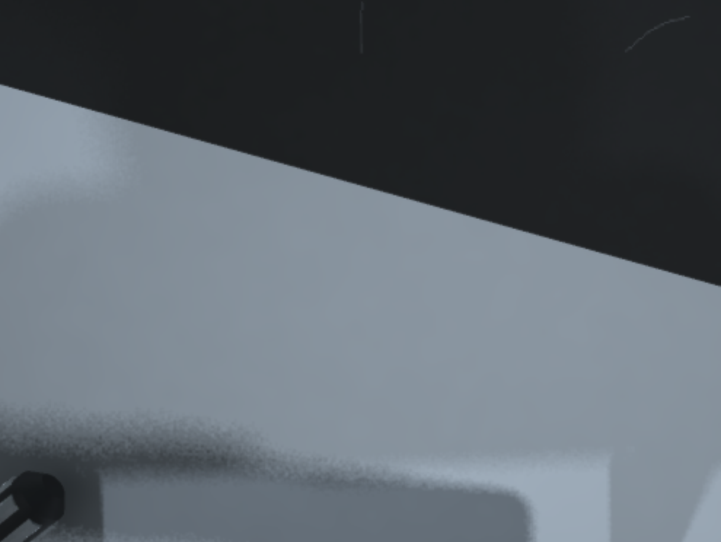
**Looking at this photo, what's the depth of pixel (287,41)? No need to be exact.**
16 centimeters

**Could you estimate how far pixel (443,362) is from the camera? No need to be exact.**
16 centimeters

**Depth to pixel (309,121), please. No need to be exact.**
16 centimeters

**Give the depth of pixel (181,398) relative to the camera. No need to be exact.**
16 centimeters

